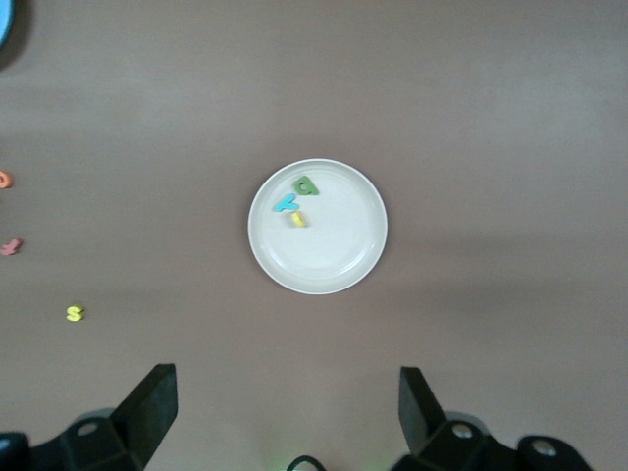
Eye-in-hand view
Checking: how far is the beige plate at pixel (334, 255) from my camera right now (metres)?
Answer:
0.573 metres
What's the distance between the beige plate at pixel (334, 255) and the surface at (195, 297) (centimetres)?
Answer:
22.7 centimetres
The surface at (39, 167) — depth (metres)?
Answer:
0.549 metres
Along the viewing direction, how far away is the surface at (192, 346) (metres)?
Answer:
0.614 metres
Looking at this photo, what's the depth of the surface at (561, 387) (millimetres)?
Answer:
624 millimetres
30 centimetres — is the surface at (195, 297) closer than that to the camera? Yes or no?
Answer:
no
